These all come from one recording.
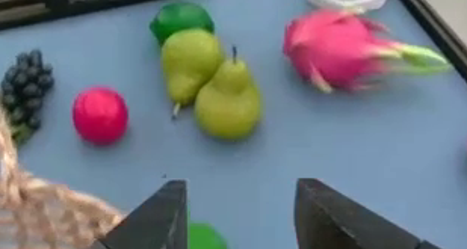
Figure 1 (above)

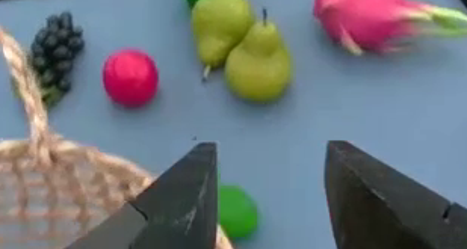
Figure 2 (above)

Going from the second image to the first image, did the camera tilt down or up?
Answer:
Up.
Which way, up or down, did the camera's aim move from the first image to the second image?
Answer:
Down.
